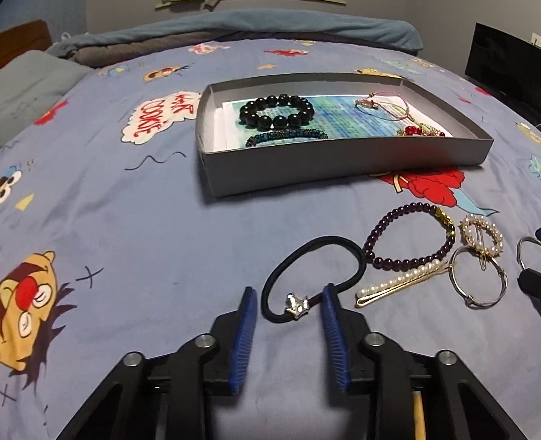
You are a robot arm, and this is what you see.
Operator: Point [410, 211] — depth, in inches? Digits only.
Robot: 6.1
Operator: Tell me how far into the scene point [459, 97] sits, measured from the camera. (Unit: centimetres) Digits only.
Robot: 41.3
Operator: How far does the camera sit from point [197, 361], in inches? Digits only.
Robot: 2.7
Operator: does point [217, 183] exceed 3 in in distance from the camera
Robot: Yes.
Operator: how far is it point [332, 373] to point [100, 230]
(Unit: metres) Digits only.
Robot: 0.176
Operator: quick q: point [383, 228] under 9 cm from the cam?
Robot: No.
